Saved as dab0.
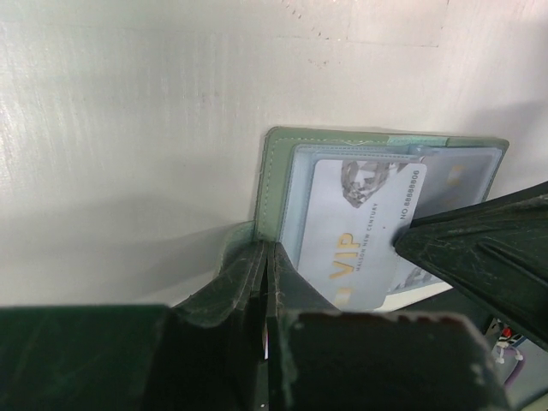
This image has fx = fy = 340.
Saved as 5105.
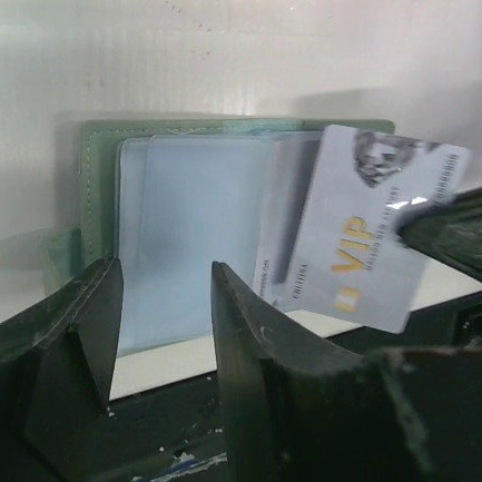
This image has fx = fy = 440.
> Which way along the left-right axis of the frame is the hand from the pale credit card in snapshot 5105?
Left.
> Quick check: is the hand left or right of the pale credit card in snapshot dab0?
Left.
